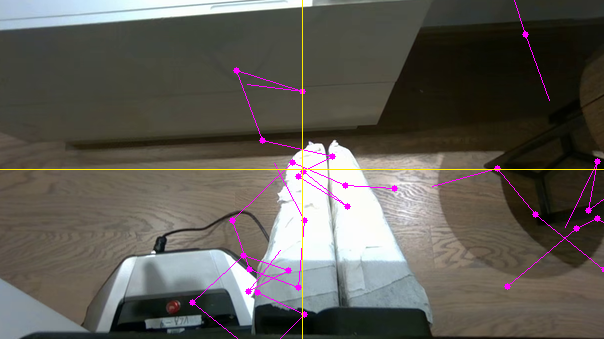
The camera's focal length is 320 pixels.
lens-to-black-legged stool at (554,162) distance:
98 centimetres
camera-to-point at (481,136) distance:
104 centimetres
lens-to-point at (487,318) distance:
90 centimetres
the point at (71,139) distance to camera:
101 centimetres
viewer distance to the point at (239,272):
73 centimetres
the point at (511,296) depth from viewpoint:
91 centimetres
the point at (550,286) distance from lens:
91 centimetres
